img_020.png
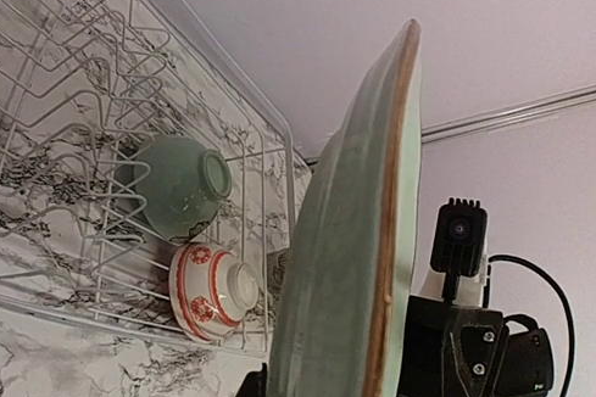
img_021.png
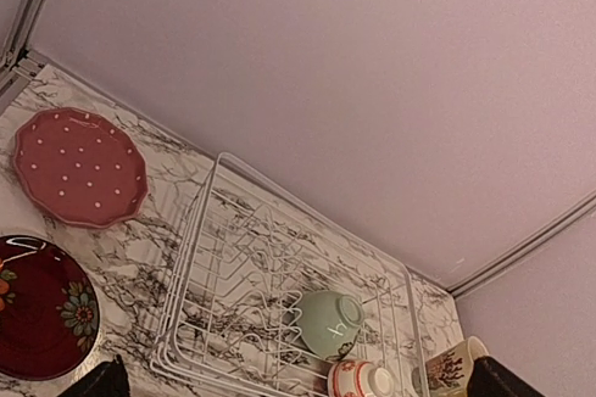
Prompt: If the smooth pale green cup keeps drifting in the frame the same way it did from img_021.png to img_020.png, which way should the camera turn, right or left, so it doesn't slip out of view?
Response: left

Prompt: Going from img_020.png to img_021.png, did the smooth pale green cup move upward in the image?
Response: no

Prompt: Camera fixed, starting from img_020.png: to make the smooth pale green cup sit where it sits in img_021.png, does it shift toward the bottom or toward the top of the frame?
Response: toward the bottom

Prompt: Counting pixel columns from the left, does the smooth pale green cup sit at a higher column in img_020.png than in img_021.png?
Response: no

